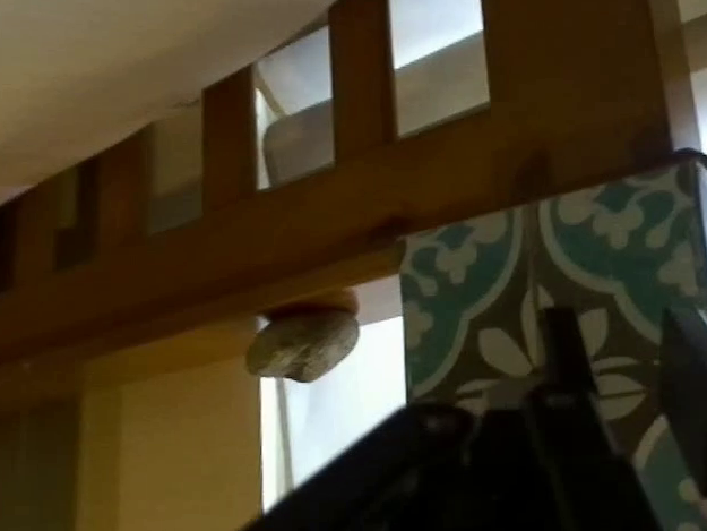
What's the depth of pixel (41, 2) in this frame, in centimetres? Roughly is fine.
40 centimetres
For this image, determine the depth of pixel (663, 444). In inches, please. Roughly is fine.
8 inches
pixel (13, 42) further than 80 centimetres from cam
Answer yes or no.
No
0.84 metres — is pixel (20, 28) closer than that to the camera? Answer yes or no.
Yes
